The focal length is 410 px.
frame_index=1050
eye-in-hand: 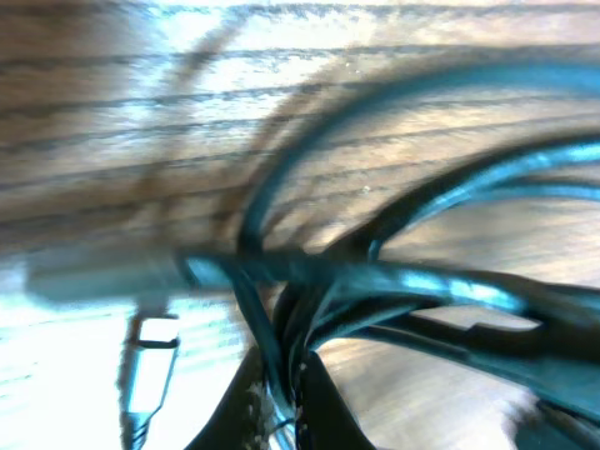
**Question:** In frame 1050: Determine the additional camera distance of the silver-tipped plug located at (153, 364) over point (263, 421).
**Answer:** 3.9 cm.

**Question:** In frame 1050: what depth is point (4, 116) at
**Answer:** 6.4 cm.

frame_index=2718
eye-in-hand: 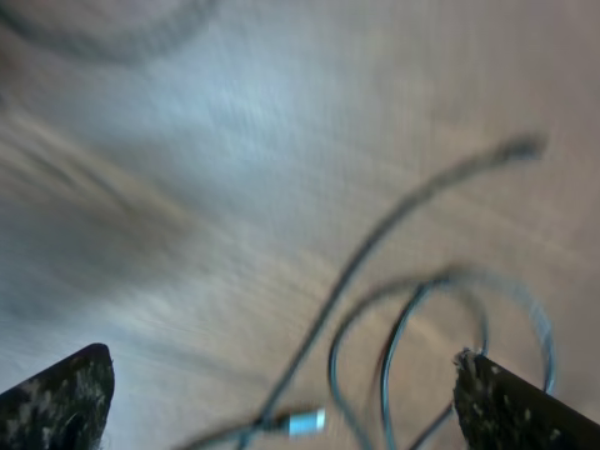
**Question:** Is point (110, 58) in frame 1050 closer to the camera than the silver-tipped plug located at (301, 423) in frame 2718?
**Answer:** Yep.

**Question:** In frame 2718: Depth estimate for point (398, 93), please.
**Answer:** 22.8 cm.

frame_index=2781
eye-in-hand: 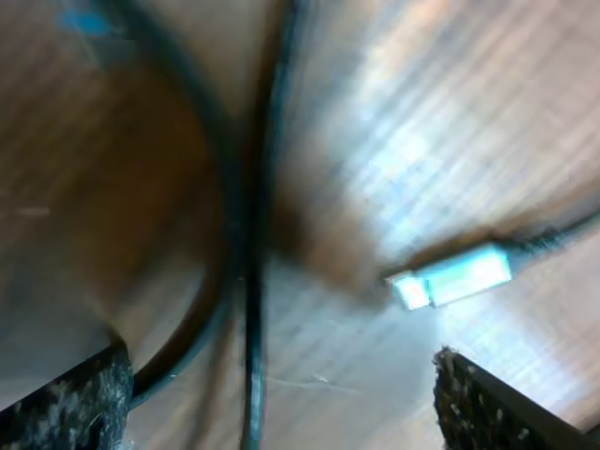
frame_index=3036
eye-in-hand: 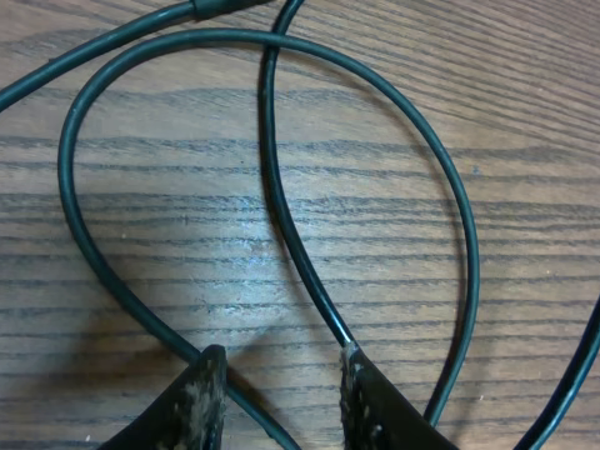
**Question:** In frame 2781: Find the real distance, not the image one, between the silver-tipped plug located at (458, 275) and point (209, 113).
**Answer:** 6.9 cm.

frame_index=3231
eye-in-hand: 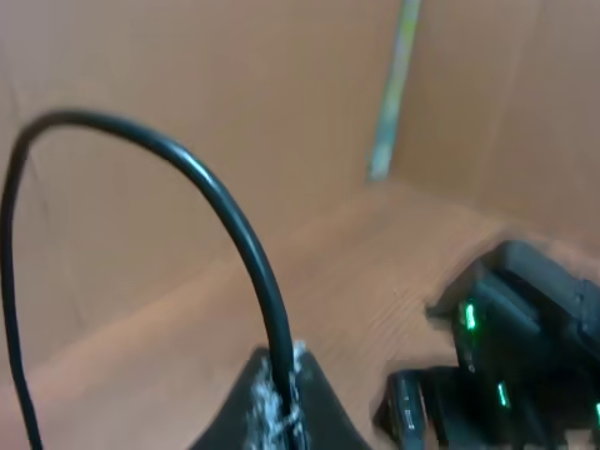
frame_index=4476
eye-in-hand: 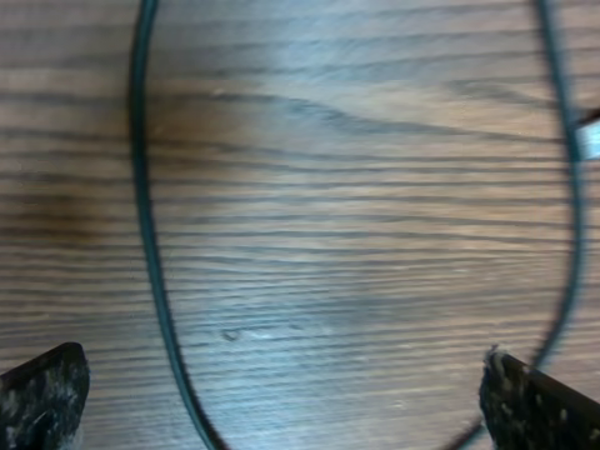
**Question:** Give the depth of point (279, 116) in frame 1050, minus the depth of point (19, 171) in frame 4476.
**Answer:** -2.2 cm.

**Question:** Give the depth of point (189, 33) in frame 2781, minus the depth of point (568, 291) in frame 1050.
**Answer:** -15.6 cm.

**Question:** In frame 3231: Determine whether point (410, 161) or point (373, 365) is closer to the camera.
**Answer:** Point (373, 365).

